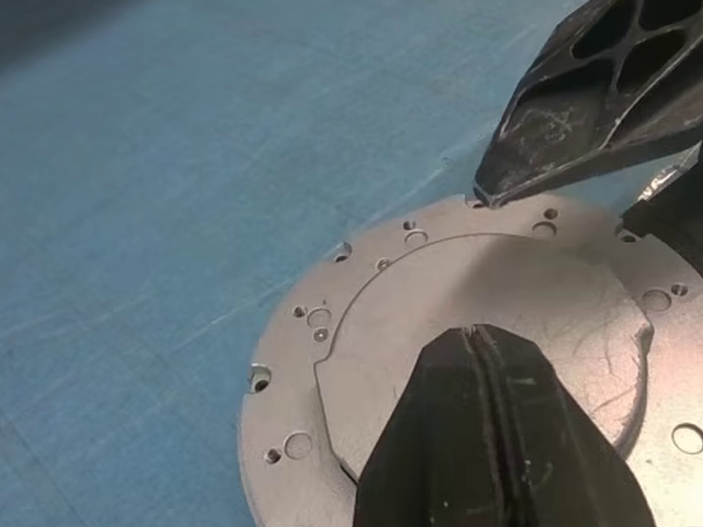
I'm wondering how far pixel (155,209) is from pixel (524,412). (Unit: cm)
approx. 20.0 cm
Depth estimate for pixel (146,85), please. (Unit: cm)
approx. 30.7 cm
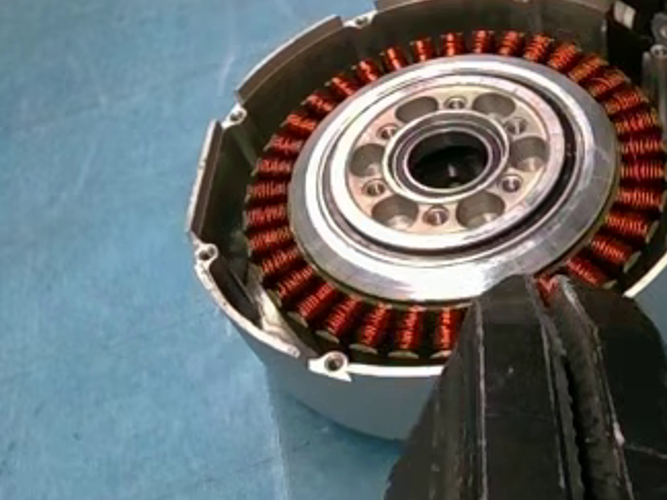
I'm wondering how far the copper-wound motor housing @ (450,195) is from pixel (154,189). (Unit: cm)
approx. 10.0 cm
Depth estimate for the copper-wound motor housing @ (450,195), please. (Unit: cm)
approx. 14.5 cm
